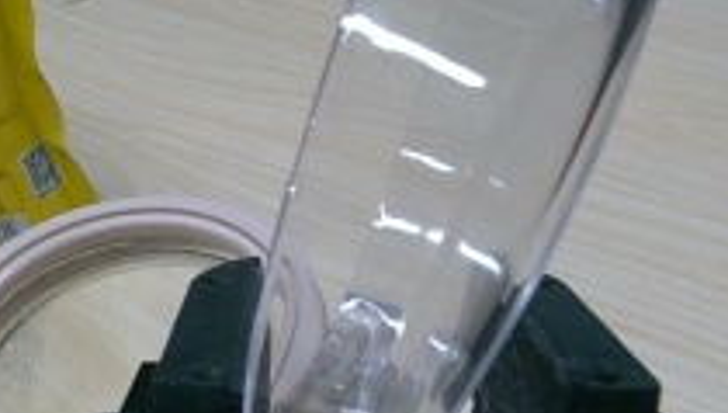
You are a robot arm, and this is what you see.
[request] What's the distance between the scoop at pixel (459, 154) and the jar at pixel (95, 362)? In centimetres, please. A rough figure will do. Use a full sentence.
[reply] From the scoop at pixel (459, 154) to the jar at pixel (95, 362) it is 22 cm.
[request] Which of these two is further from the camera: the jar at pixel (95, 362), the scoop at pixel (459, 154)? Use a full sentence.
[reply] Out of the jar at pixel (95, 362) and the scoop at pixel (459, 154), the one further from the camera is the jar.
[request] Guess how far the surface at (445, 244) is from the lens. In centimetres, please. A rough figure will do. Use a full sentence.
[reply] From the lens, the surface at (445, 244) is about 7 cm away.
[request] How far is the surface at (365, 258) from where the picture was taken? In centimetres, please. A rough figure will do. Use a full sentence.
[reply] From the lens, the surface at (365, 258) is about 7 cm away.
